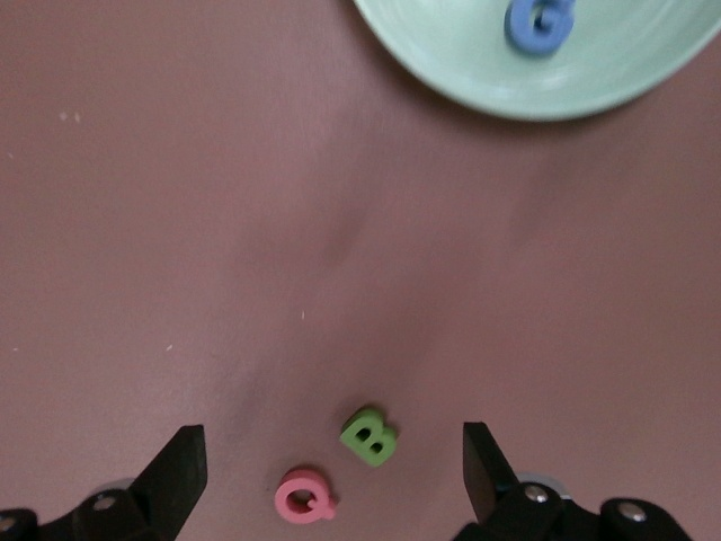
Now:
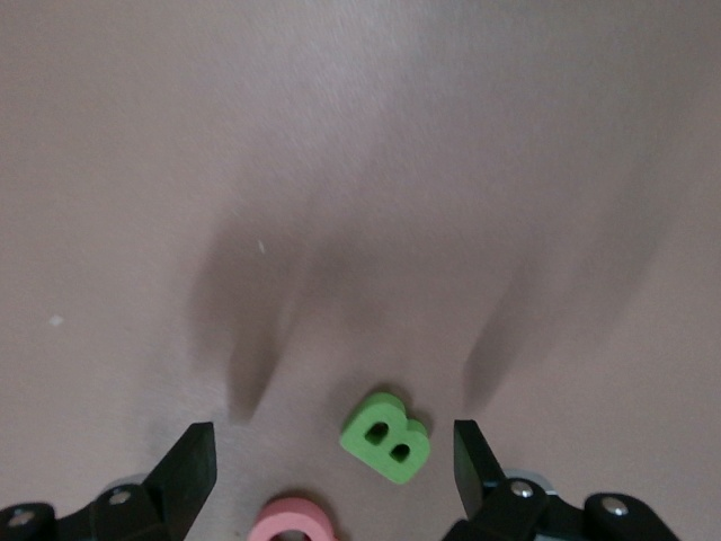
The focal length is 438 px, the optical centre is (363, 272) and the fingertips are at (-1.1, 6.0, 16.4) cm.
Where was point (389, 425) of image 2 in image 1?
[371, 430]
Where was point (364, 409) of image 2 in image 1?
[357, 419]
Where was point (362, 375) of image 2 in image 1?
[358, 397]
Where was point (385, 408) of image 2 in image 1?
[370, 419]
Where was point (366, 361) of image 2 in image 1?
[362, 388]
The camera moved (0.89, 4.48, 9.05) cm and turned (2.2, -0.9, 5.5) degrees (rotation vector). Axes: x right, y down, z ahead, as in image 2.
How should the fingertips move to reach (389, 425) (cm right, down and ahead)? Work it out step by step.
Same point in image 1: (371, 430)
Lens distortion: small, but the shift is too small to rely on once the turn is undone
Depth ≈ 15.9 cm
Right of the camera = (x - centre x) * depth / focal length = (389 - 363) * 15.9 / 438 = 0.9 cm
Down from the camera = (y - centre y) * depth / focal length = (425 - 272) * 15.9 / 438 = 5.6 cm
Offset = (right, down, depth) - fingertips = (0.9, 5.6, 15.9) - (-1.1, 6.0, 16.4) = (2.0, -0.4, -0.5) cm
If I closed now, would that point be between the fingertips? maybe
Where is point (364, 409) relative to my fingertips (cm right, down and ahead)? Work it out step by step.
Same point in image 1: (357, 419)
Lens distortion: small
Corrected for the turn = (357, 419) rotated by (-2.2, 0.9, -5.5) degrees = (379, 438)
Parallax in y = 438 - 409 = 29 px
Pixels from centre = 438 - 272 = 166 px
Depth = (focal length * move down - pixels from centre * move ahead) / parallax = (438 * 4.48 - 166 * 9.05) / 29 = (1962.24 - 1502.3) / 29 = 459.94 / 29 = 15.9 cm
Right of the camera = (x - centre x) * depth / focal length = (364 - 363) * 15.9 / 438 = 0.0 cm
Down from the camera = (y - centre y) * depth / focal length = (409 - 272) * 15.9 / 438 = 5.0 cm
Offset = (right, down, depth) - fingertips = (0.0, 5.0, 15.9) - (-1.1, 6.0, 16.4) = (1.1, -1.0, -0.5) cm
If I closed now, would that point be between the fingertips? yes
